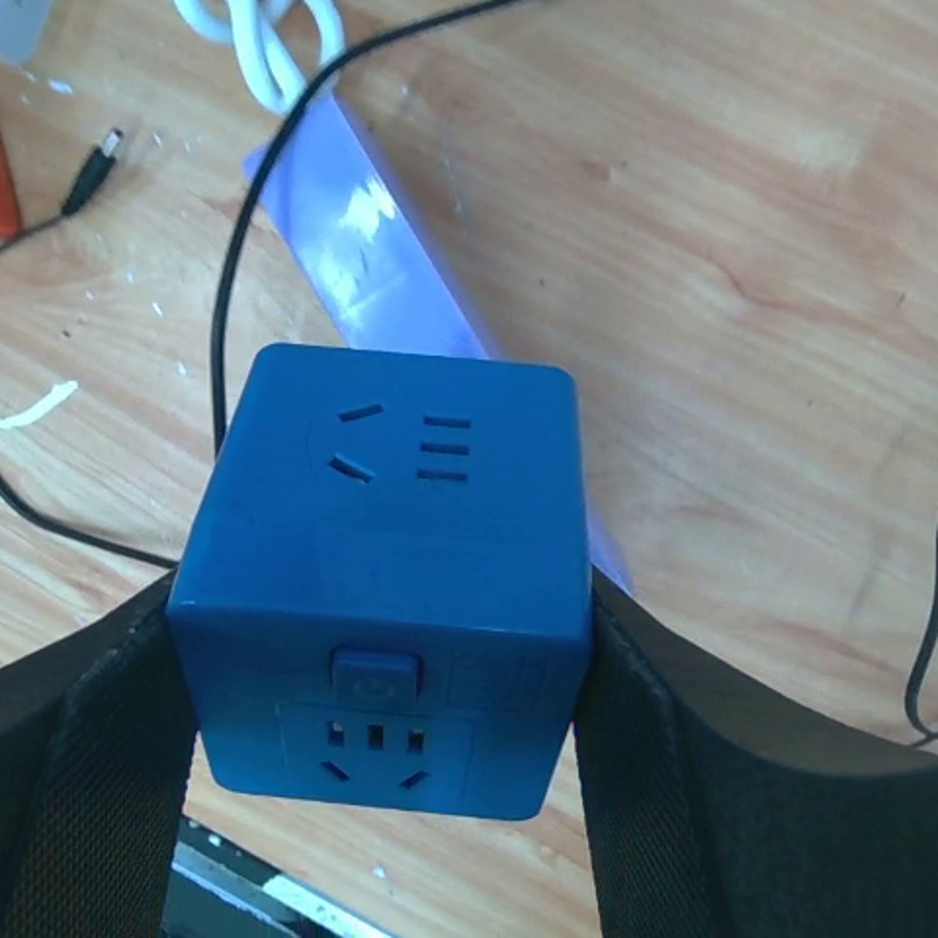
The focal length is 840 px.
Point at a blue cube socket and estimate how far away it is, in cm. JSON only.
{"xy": [380, 606], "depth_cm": 11.1}
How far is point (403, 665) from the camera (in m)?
0.11
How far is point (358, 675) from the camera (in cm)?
11.4
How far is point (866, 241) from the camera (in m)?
0.24
